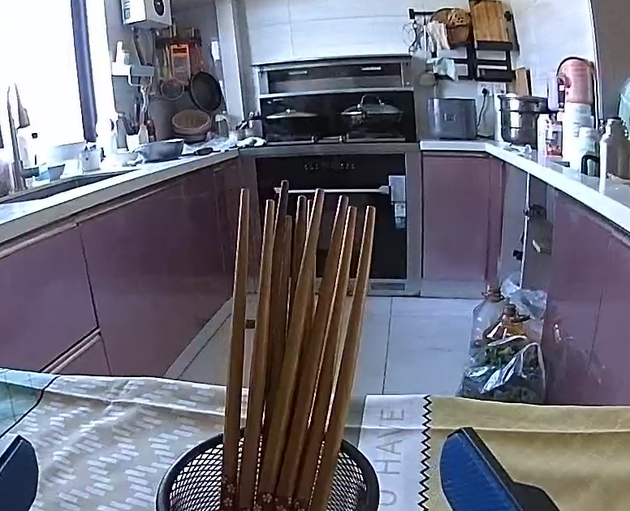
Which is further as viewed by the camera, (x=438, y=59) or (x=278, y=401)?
(x=438, y=59)

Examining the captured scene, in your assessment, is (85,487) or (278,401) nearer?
(278,401)

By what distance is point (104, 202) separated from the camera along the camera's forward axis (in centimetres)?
135.1

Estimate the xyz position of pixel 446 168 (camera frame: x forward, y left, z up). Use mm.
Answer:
(2358, -645, 428)

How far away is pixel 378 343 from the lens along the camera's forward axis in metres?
2.121

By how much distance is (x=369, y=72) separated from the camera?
273.5 centimetres

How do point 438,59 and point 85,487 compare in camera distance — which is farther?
point 438,59

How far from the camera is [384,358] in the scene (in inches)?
78.08

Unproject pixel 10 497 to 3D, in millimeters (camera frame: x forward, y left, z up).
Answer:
(80, 62, -50)

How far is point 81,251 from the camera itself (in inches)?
48.43

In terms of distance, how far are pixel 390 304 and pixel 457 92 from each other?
1300 mm

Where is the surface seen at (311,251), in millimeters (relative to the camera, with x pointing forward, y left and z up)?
(231, 2, 2)

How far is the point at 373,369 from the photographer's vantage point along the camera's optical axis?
75.05 inches

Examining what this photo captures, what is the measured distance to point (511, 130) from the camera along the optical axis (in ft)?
6.676

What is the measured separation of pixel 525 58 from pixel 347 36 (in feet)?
3.417

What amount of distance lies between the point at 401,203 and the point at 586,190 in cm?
147.2

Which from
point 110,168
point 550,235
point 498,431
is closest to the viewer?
point 498,431

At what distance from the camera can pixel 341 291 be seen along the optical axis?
0.231m

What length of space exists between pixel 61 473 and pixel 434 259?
2349 millimetres

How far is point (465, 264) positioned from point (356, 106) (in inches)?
38.94

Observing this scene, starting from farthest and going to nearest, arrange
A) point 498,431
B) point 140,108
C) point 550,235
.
point 140,108 > point 550,235 > point 498,431

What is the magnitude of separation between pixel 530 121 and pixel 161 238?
1580 mm

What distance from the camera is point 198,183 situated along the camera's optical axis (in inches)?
81.69
